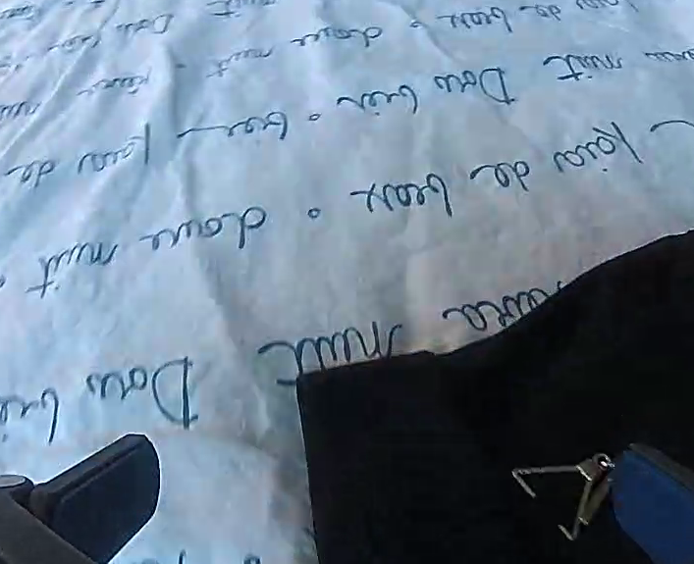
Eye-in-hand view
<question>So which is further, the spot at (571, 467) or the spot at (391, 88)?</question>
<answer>spot at (391, 88)</answer>
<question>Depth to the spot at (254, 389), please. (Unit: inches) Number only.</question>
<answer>8.6</answer>
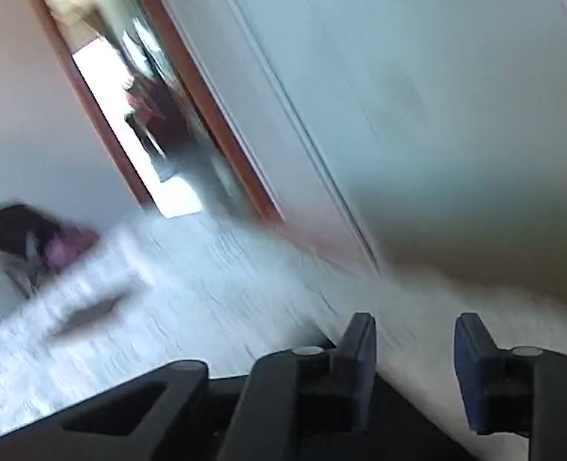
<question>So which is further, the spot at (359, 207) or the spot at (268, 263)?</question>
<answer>spot at (359, 207)</answer>
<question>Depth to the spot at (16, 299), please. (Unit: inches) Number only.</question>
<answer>85.0</answer>
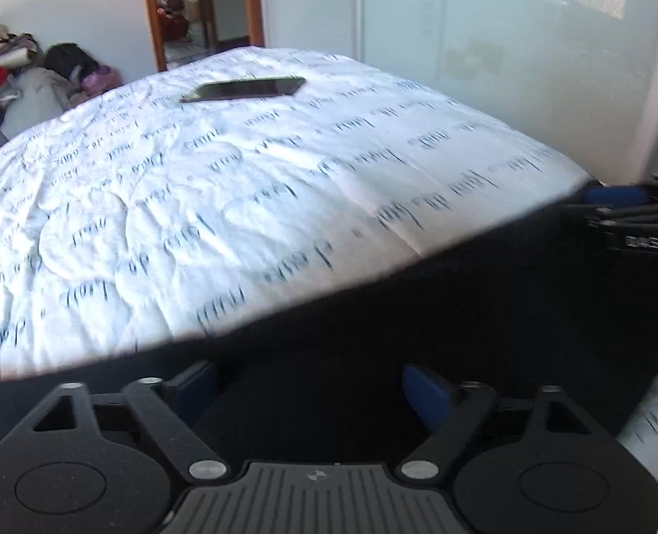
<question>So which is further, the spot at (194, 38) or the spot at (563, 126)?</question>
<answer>spot at (194, 38)</answer>
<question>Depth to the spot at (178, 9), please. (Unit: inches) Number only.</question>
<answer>125.5</answer>
